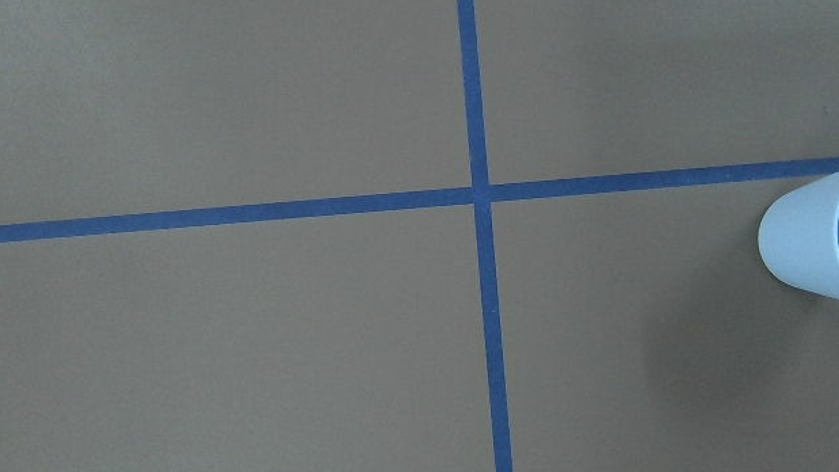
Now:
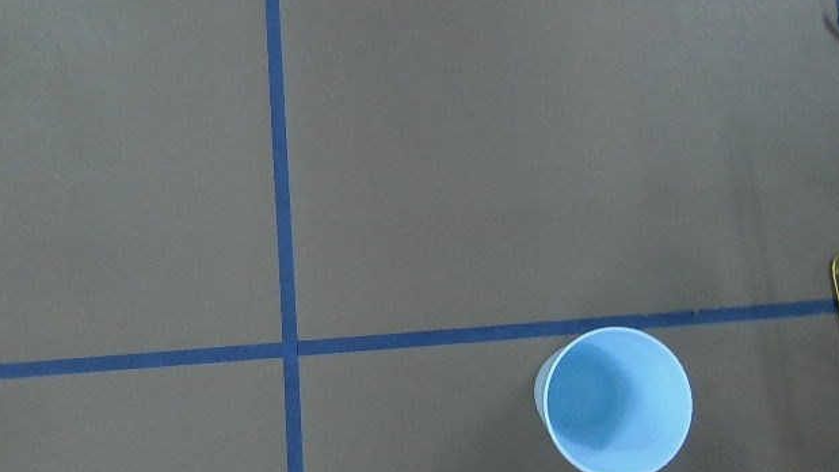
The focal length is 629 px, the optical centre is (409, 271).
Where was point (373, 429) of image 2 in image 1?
[575, 281]
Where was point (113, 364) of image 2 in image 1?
[283, 212]
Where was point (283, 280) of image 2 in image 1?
[471, 116]
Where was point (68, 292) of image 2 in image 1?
[226, 132]
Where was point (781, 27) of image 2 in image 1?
out of view
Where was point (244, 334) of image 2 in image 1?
[429, 178]
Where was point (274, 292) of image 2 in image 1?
[461, 130]
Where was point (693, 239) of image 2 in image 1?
out of view
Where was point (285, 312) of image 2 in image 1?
[474, 153]
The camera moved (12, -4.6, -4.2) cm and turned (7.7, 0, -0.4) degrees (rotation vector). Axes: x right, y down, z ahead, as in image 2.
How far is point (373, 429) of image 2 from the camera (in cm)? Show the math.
Match in image 1: (575, 281)
Lens distortion: small
Without the rotation = (575, 281) rotated by (-7.7, 0, 0.4) degrees = (577, 367)
Disparity in x = 577 - 373 = 204 px
Pixels from centre = 577 - 409 = 168 px
Depth = (focal length · move right - pixels from centre · move ahead) / disparity = (629 · 12 - 168 · (-4.2)) / 204 = (7548 - (-705.6)) / 204 = 8253.6 / 204 = 40.5 cm
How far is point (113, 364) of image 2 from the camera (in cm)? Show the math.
Match in image 1: (283, 212)
Lens distortion: small
Without the rotation = (283, 212) rotated by (-7.7, 0, 0.4) degrees = (284, 296)
Disparity in x = 284 - 113 = 171 px
Pixels from centre = 284 - 409 = -125 px
Depth = (focal length · move right - pixels from centre · move ahead) / disparity = (629 · 12 - (-125) · (-4.2)) / 171 = (7548 - 525) / 171 = 7023 / 171 = 41.1 cm
